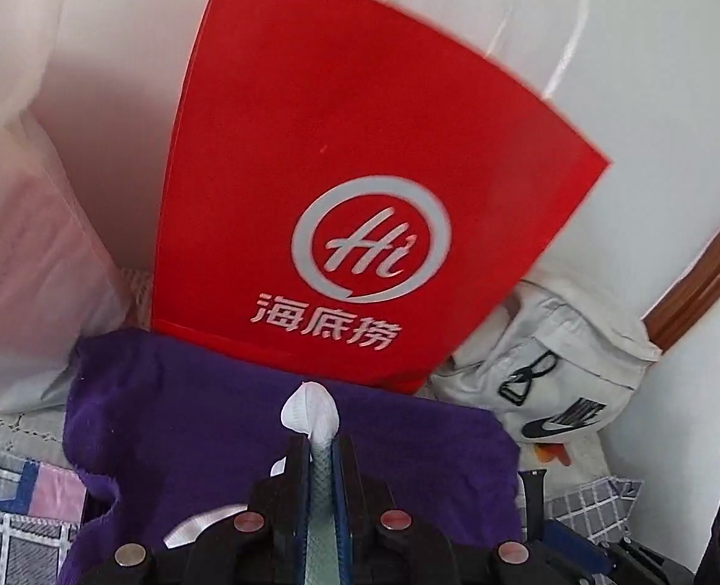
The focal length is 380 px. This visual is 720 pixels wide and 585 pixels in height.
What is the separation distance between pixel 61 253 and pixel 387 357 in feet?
0.743

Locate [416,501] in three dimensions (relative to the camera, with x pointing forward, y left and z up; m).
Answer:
(0.276, -0.051, -0.169)

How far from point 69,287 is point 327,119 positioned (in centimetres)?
16.0

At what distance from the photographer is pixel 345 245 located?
0.205 m

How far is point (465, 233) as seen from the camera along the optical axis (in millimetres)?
211

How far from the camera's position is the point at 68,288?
0.537 feet

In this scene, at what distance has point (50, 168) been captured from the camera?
0.140 meters

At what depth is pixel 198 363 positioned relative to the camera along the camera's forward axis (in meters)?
0.241

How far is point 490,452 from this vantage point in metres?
0.320

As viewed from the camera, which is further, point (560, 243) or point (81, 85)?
point (560, 243)

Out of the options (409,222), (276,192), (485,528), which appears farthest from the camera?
(485,528)

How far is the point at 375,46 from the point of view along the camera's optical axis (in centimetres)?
13.7

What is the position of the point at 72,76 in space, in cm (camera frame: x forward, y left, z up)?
(18.5, 19.7, 17.1)

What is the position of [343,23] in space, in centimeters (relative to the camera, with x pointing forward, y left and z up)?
(12.8, 0.3, 11.2)

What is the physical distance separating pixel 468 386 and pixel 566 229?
0.716 feet

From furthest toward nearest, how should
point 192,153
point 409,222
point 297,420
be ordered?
1. point 409,222
2. point 192,153
3. point 297,420

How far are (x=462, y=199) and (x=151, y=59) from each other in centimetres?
22.5

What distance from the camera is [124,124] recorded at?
0.223 m

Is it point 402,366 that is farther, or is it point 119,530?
point 402,366

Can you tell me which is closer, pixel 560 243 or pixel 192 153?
pixel 192 153

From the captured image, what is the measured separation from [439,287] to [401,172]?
85 millimetres

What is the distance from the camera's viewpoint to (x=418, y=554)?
0.207ft
